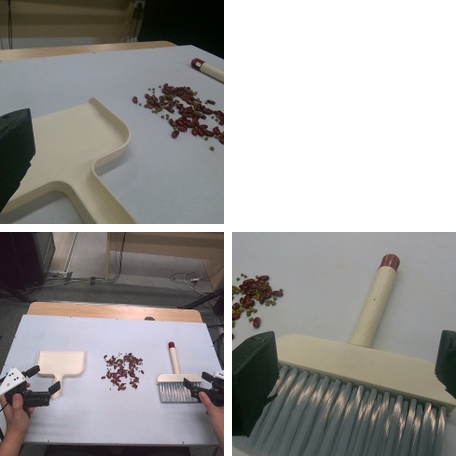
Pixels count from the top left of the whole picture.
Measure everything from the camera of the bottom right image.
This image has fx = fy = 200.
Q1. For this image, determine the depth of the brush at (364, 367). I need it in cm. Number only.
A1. 16.1

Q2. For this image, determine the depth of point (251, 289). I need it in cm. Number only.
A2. 26.6

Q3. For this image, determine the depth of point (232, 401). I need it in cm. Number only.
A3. 6.6

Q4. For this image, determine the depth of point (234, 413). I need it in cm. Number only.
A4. 6.8

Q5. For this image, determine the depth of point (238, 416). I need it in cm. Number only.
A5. 6.8

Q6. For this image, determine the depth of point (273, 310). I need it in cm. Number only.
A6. 24.2

